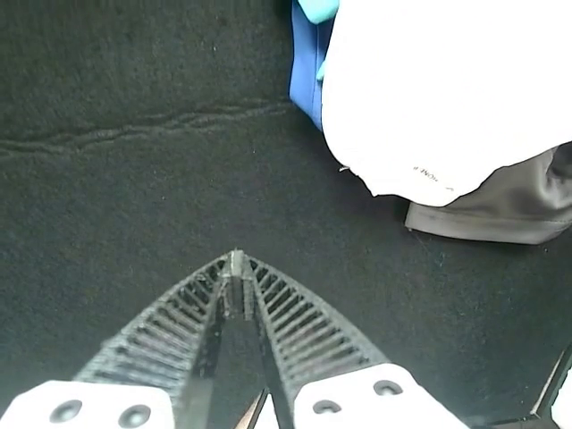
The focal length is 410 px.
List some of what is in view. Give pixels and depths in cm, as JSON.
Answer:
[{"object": "bare black table cover", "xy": [135, 206], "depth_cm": 32.1}, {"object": "long wrinkle", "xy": [144, 133], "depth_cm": 32.2}]

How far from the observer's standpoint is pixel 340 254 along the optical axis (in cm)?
30.8

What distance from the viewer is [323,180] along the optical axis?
313 millimetres

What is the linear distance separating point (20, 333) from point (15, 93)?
19.3cm

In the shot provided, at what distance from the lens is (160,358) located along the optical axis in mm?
86

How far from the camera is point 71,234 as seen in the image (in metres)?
0.323

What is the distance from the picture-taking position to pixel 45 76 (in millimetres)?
330

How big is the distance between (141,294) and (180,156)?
0.111 m

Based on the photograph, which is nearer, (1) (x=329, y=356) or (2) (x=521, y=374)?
(1) (x=329, y=356)

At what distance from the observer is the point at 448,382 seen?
0.293 metres

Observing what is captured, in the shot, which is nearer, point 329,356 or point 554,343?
point 329,356

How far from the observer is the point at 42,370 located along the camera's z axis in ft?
1.043

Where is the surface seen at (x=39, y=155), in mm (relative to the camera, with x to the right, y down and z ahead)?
(-188, -42, 325)

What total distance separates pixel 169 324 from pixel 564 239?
0.306 meters

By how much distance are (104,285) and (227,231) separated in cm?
10.5

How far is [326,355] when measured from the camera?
3.55 inches

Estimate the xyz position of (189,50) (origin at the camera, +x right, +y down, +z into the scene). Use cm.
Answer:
(-6.9, -12.5, 32.3)
